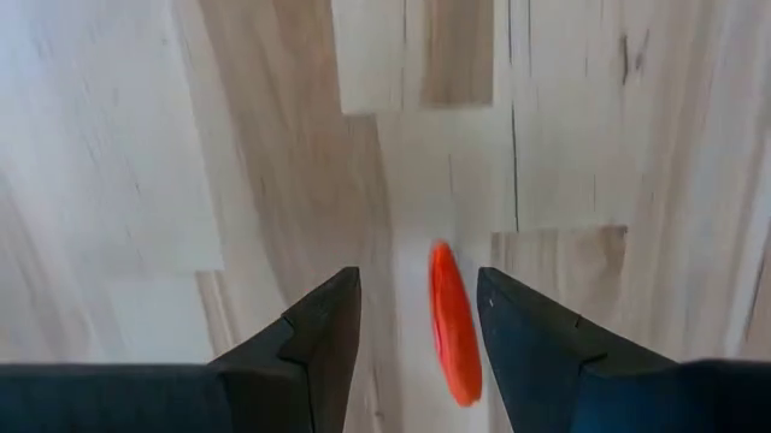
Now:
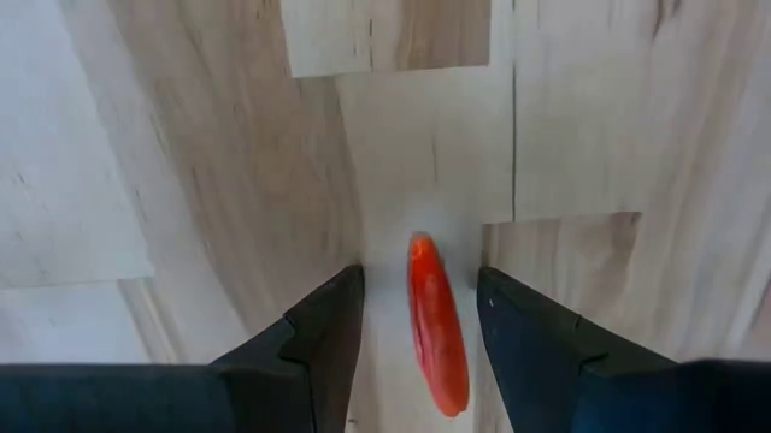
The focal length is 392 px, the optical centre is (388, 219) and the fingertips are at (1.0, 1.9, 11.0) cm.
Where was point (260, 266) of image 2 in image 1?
[308, 264]
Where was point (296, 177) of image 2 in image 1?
[341, 190]
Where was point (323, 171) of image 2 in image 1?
[362, 186]
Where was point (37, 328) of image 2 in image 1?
[129, 311]
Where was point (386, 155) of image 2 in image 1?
[412, 175]
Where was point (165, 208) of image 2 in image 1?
[239, 213]
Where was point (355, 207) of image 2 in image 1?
[388, 216]
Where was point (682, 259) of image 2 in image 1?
[669, 268]
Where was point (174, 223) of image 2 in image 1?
[244, 225]
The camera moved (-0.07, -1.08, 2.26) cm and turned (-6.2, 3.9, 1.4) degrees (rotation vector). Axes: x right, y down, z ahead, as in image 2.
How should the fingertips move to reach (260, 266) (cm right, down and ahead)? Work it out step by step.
In image 1: (308, 264)
Lens distortion: small
Without the rotation = (308, 264) rotated by (6.2, -3.9, -1.4) degrees = (281, 224)
Parallax in y = 224 - 266 = -42 px
Pixels from centre = 224 - 219 = 5 px
Depth = (focal length * move down - pixels from centre * move ahead) / parallax = (392 * (-1.08) - 5 * 2.26) / (-42) = (-423.36 - 11.3) / (-42) = -434.66 / (-42) = 10.3 cm
Right of the camera = (x - centre x) * depth / focal length = (260 - 388) * 10.3 / 392 = -3.4 cm
Down from the camera = (y - centre y) * depth / focal length = (266 - 219) * 10.3 / 392 = 1.2 cm
From the fingertips = (right, down, depth) - fingertips = (-3.4, 1.2, 10.3) - (1.0, 1.9, 11.0) = (-4.4, -0.7, -0.7) cm
Between the fingers? maybe
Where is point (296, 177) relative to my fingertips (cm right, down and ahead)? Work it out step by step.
In image 1: (341, 190)
Lens distortion: small
Without the rotation = (341, 190) rotated by (6.2, -3.9, -1.4) degrees = (312, 148)
Parallax in y = 148 - 177 = -29 px
Pixels from centre = 148 - 219 = -71 px
Depth = (focal length * move down - pixels from centre * move ahead) / parallax = (392 * (-1.08) - (-71) * 2.26) / (-29) = (-423.36 - (-160.46)) / (-29) = -262.9 / (-29) = 9.1 cm
Right of the camera = (x - centre x) * depth / focal length = (296 - 388) * 9.1 / 392 = -2.1 cm
Down from the camera = (y - centre y) * depth / focal length = (177 - 219) * 9.1 / 392 = -1.0 cm
From the fingertips = (right, down, depth) - fingertips = (-2.1, -1.0, 9.1) - (1.0, 1.9, 11.0) = (-3.1, -2.9, -1.9) cm
Between the fingers? no
